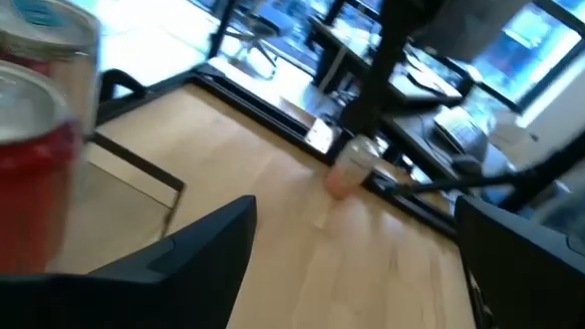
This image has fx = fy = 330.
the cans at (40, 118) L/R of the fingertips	left
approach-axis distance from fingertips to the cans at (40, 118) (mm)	30
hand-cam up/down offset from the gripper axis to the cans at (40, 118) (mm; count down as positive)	-23
